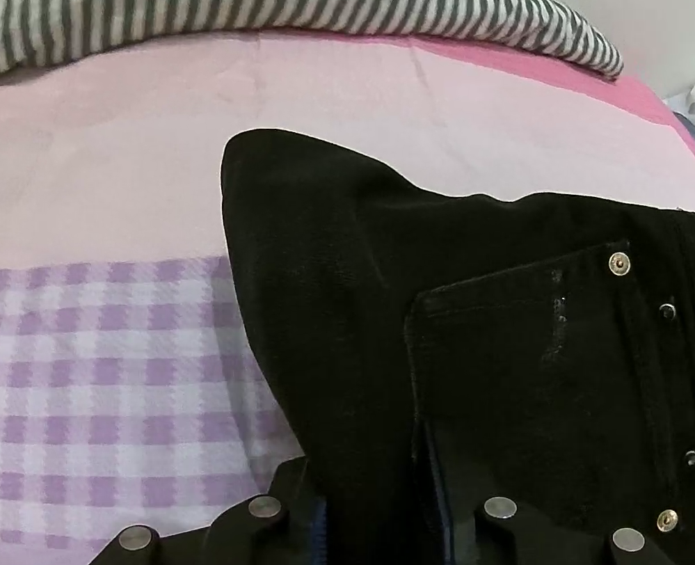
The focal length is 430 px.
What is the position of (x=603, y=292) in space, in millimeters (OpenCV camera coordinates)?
(95, 2, 140)

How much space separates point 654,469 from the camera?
0.381 ft

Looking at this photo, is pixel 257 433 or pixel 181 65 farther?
pixel 181 65

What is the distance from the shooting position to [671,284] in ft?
0.439

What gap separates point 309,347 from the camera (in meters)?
0.114

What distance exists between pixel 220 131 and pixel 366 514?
238 mm

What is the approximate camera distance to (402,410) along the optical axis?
0.116 metres

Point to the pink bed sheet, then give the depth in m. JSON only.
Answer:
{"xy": [99, 156], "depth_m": 0.228}

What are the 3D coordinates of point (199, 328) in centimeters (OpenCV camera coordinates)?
(-6.8, 2.0, 18.7)

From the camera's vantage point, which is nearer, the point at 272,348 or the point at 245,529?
the point at 245,529

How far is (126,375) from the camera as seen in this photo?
16.8cm

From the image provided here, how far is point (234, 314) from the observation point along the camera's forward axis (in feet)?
0.637

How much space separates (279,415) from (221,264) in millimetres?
80

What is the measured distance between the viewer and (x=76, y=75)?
259 mm

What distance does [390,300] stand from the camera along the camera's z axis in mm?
128

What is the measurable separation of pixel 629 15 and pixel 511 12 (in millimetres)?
355

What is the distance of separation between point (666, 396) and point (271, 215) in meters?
0.155

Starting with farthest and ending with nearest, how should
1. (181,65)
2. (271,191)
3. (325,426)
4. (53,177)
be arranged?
(181,65) > (53,177) > (271,191) > (325,426)

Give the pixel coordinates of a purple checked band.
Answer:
[30,371]
